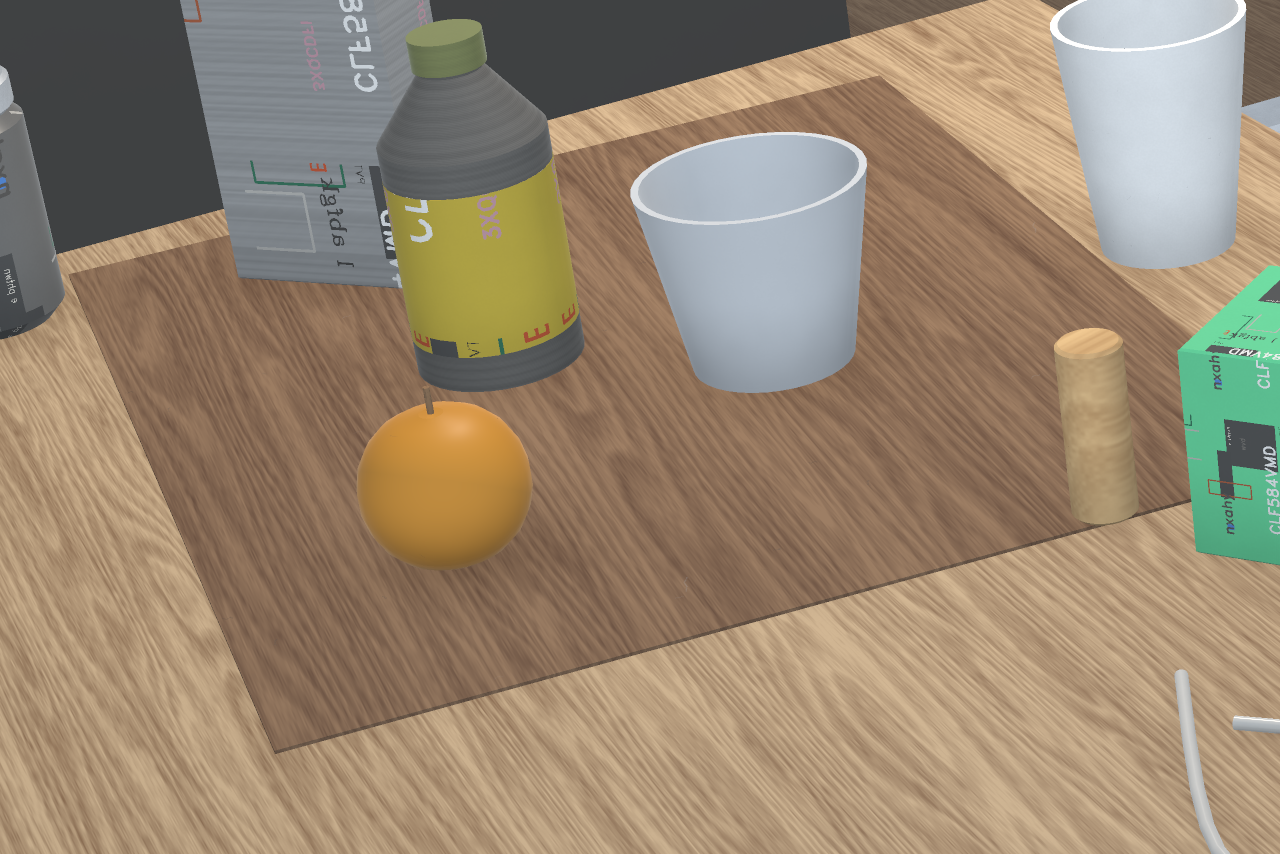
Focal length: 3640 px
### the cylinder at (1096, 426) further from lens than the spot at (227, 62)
No.

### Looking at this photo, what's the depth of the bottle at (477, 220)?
Approximately 1.41 m.

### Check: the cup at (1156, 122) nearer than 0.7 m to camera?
No.

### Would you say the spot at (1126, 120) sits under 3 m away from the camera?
Yes.

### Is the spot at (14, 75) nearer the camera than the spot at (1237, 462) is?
No.

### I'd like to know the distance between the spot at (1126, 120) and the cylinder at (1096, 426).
Approximately 0.22 m.

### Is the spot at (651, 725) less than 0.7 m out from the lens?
No.

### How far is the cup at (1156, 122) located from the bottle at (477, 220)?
Approximately 0.27 m.

